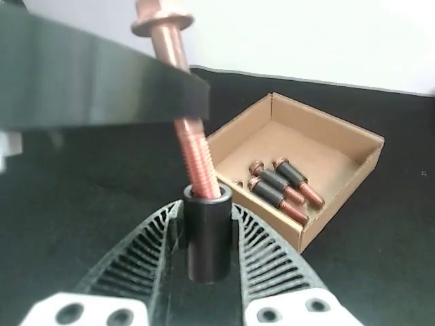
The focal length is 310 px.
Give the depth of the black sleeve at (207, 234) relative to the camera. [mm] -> 119 millimetres.
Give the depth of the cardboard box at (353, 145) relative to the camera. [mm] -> 370 millimetres.
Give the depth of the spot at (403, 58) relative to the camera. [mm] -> 441 millimetres.
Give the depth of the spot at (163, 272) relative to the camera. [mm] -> 92 millimetres.
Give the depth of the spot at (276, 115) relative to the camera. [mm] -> 444 millimetres.
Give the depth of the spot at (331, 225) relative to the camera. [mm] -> 325 millimetres.
